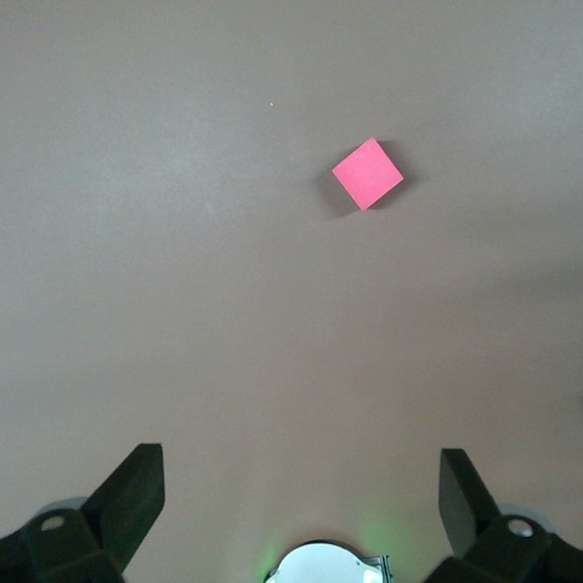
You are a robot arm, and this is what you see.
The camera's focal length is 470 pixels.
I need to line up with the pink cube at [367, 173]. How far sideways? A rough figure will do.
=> Right by 5 cm.
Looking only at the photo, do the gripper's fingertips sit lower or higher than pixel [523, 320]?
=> Lower.
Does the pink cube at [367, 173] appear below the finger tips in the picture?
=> No.
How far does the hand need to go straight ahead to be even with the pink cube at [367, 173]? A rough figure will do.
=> 39 cm.
